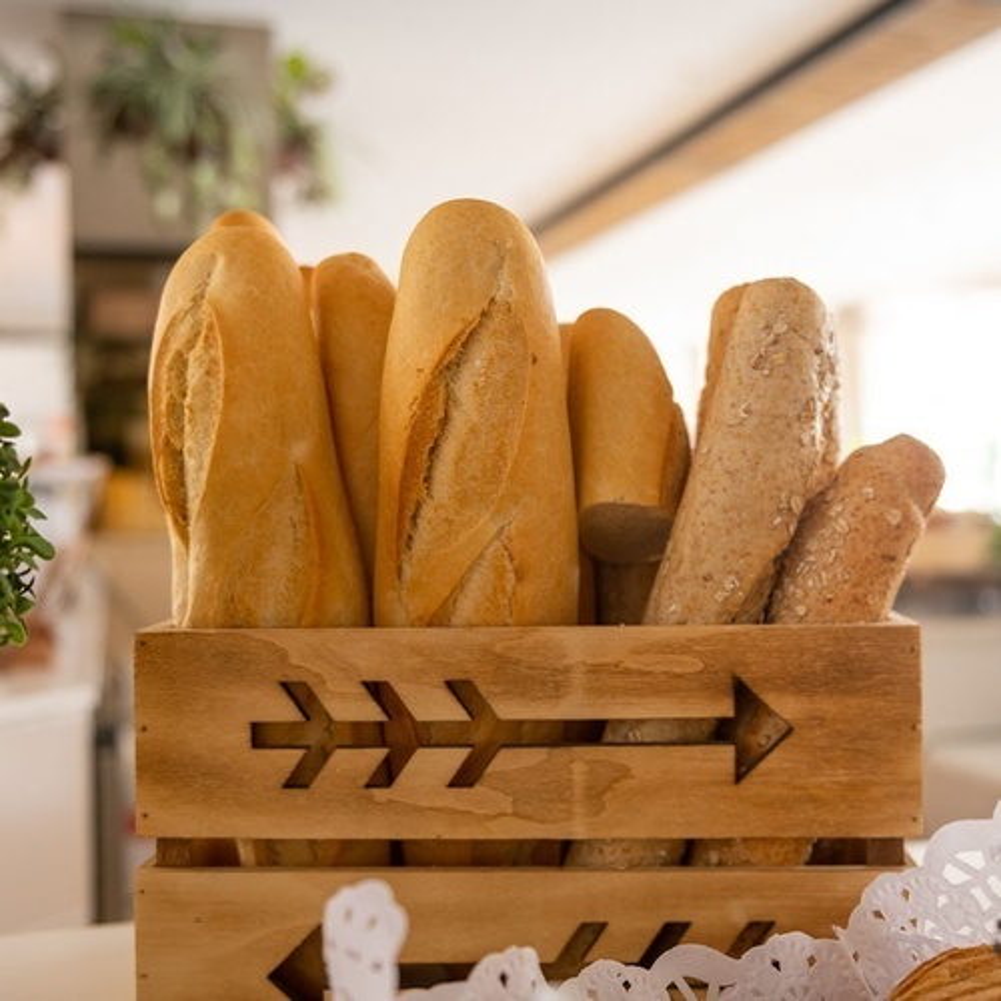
The depth at the seeded bread loaf near (x=843, y=583) is 0.739m.
Measured from the camera, the golden brown baguette near (x=477, y=453) is 0.757m away.
In camera coordinates, the wooden edge of crate near (x=527, y=675) has a depth of 0.716m.
The spot at (x=529, y=397) is at a depth of 0.758m.
